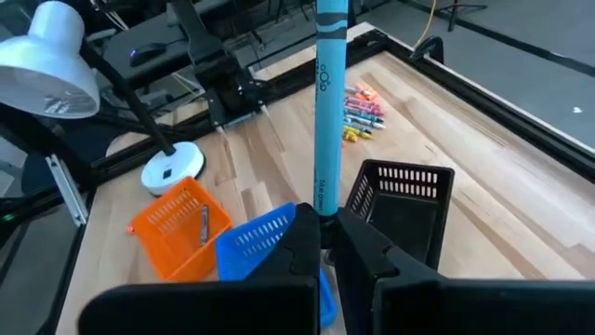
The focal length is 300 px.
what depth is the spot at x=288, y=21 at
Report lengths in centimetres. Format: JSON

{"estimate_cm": 331.2}

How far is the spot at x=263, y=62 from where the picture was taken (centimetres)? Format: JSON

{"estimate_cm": 280.1}

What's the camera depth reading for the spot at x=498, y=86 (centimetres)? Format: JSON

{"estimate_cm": 171.5}

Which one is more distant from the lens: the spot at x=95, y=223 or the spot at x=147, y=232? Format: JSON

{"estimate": "spot at x=95, y=223"}

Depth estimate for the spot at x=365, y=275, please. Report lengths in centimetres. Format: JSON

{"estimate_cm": 6.4}

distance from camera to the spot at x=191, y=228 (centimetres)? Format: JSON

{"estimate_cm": 49.1}

